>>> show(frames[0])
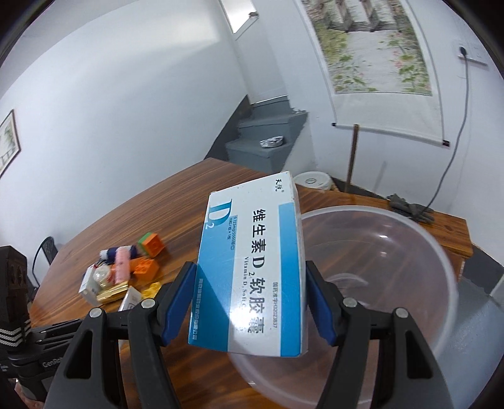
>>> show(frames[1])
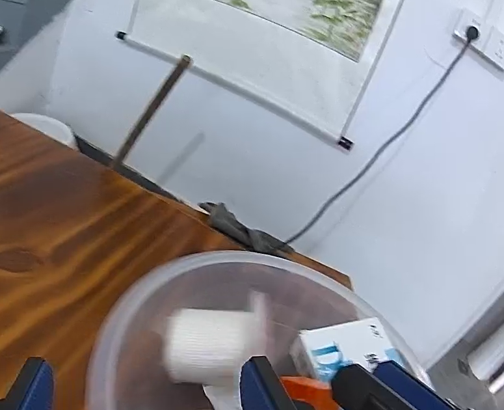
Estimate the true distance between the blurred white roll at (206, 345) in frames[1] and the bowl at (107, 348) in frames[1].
About 0.05 m, straight-line.
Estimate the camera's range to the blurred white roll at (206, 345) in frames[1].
About 0.18 m from the camera.
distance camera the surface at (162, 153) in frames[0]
About 1.73 m from the camera.
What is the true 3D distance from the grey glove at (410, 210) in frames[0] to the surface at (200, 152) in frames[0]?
Just about 1.88 m.
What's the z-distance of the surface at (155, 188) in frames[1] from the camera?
Approximately 1.34 m.
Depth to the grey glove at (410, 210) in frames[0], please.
Around 0.54 m.
